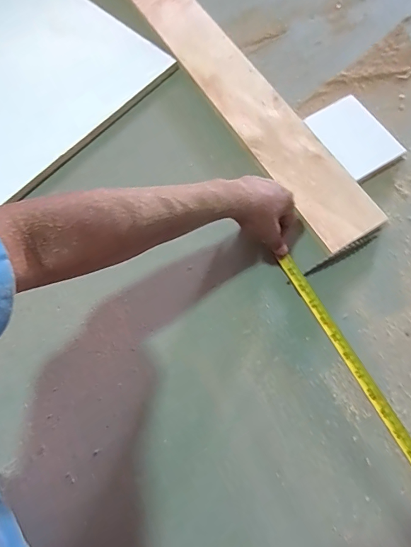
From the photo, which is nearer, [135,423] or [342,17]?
[135,423]

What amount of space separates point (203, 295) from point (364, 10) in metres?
0.659

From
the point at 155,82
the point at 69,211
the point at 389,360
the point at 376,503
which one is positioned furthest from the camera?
the point at 155,82

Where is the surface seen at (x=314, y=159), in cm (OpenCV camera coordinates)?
(16.9, -17.8, 62.7)

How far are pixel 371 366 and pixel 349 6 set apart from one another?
68.6 centimetres

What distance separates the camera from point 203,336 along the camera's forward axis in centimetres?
55.9

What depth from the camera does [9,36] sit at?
0.727 m

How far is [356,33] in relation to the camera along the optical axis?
74.9 cm

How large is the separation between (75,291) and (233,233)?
0.788ft

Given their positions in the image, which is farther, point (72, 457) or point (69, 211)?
point (72, 457)

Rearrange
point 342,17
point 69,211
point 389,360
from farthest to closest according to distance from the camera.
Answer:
1. point 342,17
2. point 389,360
3. point 69,211

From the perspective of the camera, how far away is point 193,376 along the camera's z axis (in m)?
0.542

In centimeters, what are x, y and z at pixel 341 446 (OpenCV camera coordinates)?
(16.4, 20.7, 51.7)

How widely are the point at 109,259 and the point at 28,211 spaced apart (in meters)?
0.094

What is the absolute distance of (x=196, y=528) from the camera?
488 millimetres

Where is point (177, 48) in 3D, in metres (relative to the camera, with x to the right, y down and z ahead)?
(-0.051, -0.411, 0.714)

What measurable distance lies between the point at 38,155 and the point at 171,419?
0.618 metres

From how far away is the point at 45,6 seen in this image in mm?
723

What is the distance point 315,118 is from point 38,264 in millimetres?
508

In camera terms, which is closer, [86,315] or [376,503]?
[376,503]

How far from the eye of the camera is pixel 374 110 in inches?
26.48

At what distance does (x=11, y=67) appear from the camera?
748 mm

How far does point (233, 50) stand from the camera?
69.5 cm
